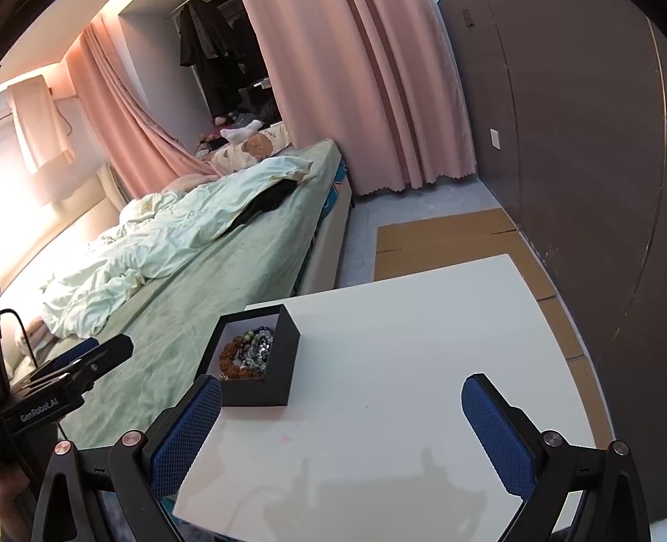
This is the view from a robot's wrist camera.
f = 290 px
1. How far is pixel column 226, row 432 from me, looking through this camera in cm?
29.1
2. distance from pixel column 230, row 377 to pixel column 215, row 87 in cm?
227.4
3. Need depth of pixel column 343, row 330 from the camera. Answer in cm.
37.5
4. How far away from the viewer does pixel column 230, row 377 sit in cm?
31.9
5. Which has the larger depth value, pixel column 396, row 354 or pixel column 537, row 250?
pixel column 537, row 250
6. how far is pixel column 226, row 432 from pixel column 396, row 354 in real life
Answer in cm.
22.7
